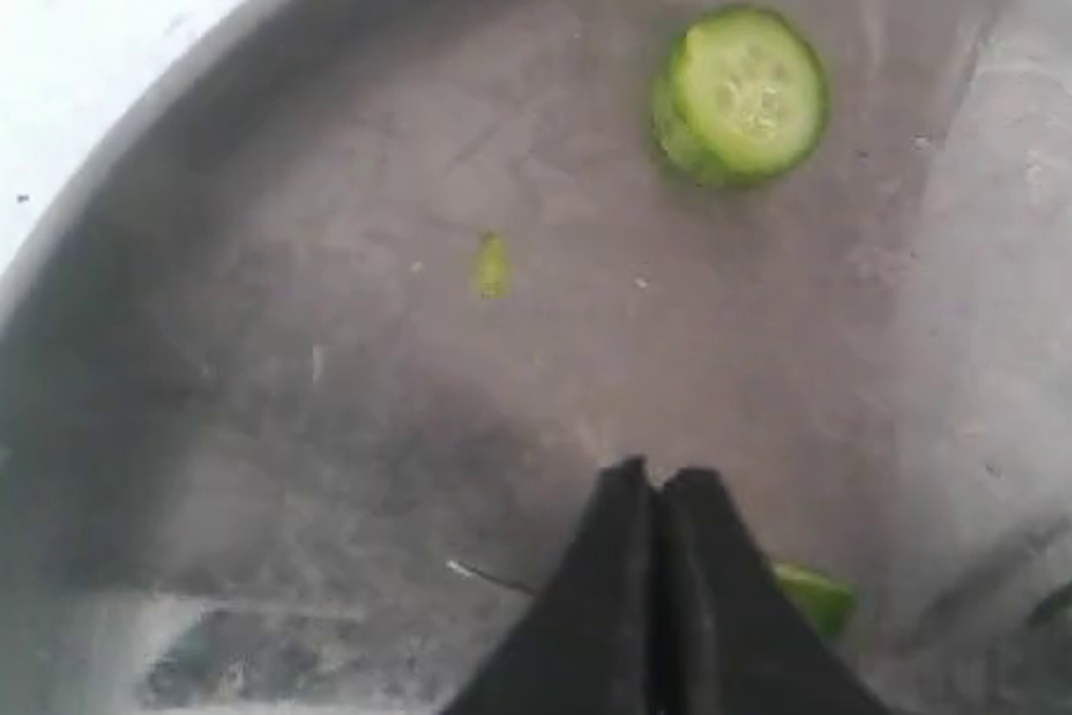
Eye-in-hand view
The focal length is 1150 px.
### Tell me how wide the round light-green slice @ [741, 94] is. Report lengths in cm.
2.7

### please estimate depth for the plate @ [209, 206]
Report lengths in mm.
156

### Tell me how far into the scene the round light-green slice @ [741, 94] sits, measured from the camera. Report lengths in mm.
171

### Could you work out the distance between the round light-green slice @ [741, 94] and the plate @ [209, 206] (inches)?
3.0

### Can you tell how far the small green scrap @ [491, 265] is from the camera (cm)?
16.9

